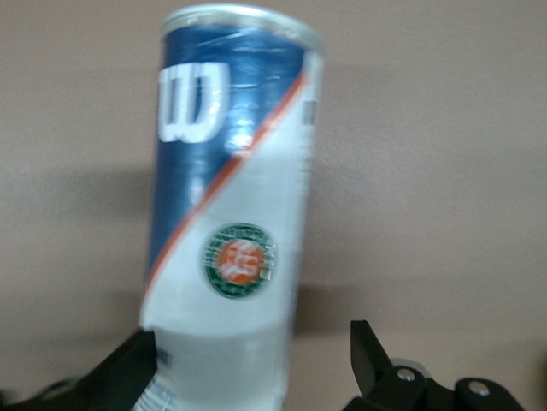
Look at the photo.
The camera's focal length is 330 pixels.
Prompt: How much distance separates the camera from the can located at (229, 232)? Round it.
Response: ~12 centimeters.

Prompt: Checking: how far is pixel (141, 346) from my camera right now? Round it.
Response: ~13 centimeters.

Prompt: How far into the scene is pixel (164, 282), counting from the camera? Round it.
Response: ~13 centimeters.

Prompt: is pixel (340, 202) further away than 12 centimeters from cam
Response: Yes.

